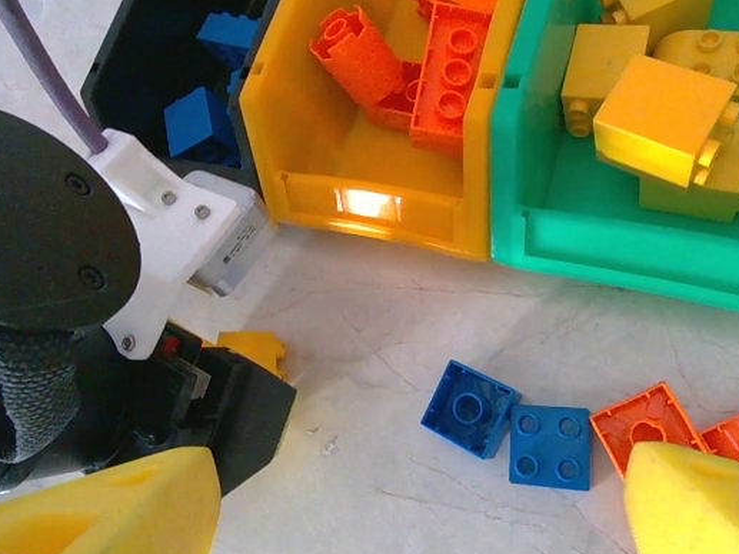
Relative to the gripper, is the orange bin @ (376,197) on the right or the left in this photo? left
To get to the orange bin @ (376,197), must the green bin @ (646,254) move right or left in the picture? left
